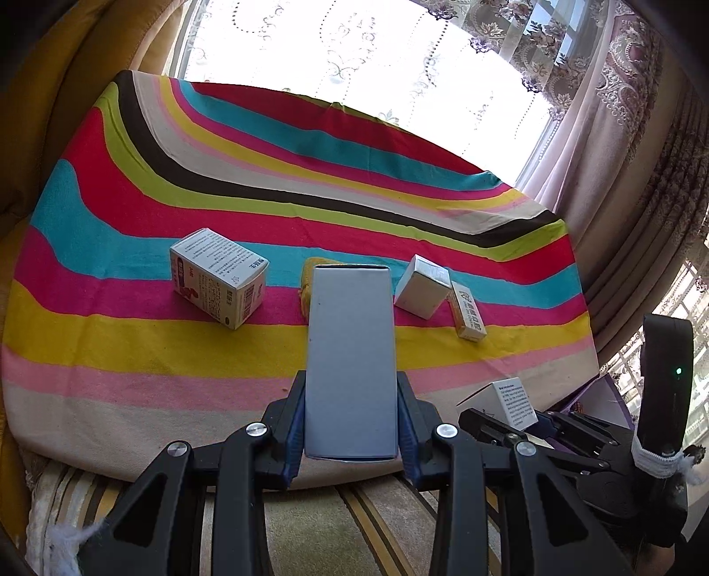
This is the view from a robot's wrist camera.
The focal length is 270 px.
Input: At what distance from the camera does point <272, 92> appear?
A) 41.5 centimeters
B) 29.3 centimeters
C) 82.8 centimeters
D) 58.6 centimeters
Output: A) 41.5 centimeters
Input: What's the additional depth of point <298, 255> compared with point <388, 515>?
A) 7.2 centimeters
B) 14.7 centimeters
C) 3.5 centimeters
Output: B) 14.7 centimeters
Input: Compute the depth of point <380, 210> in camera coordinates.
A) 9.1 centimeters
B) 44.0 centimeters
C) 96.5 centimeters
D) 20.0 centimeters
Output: B) 44.0 centimeters
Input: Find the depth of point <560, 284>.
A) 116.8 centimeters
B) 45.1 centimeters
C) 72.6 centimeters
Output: B) 45.1 centimeters
